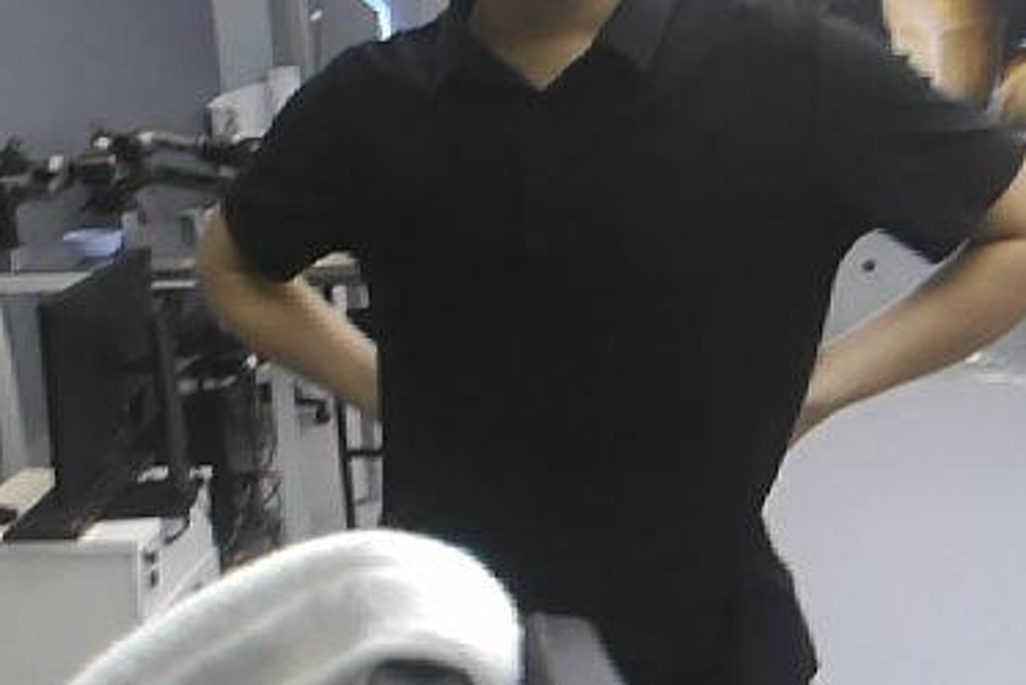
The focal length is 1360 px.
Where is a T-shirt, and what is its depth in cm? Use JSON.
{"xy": [601, 254], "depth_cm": 94.9}
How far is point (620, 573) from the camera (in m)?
1.04
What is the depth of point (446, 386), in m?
1.03
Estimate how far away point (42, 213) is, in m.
3.44
